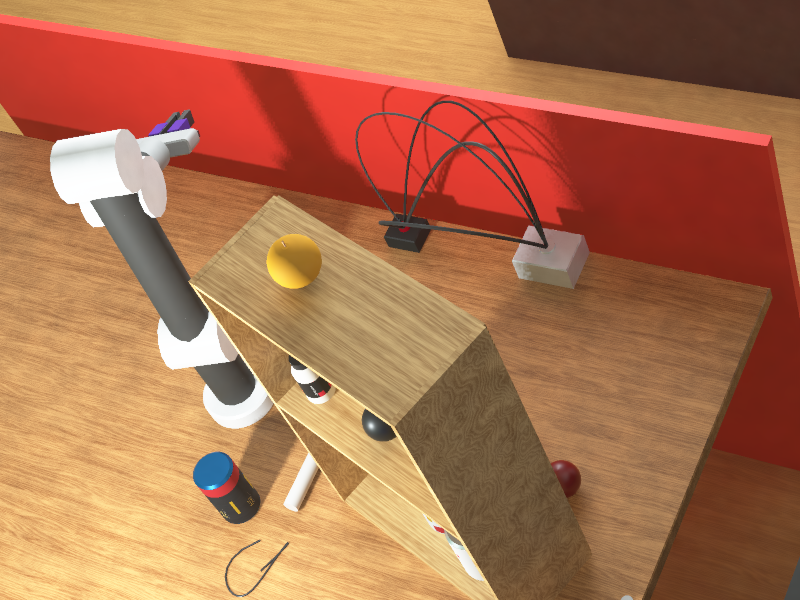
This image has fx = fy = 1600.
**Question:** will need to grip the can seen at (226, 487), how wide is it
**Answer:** ~6 centimeters.

